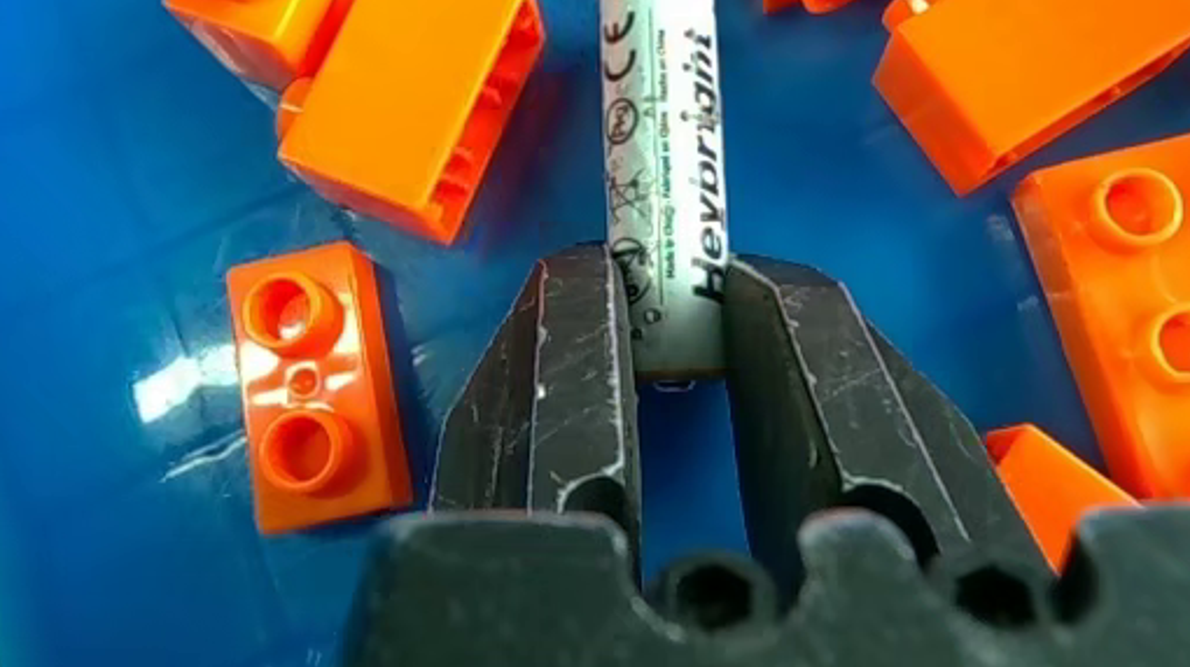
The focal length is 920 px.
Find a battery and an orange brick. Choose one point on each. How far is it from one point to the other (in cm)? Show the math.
Battery: pixel (656, 26), depth ≈ 10.3 cm
Orange brick: pixel (1083, 8), depth ≈ 9.8 cm
Difference across the image ≈ 4.6 cm
Depth difference = 10.3 - 9.8 = 0.5 cm
Total distance = √(difference across the image² + depth difference²) = √(4.6² + 0.5²) = 4.6 cm
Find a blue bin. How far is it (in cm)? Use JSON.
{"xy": [92, 642], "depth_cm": 10.0}
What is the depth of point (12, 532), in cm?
10.3
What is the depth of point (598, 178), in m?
0.114
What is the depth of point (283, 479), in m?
0.099
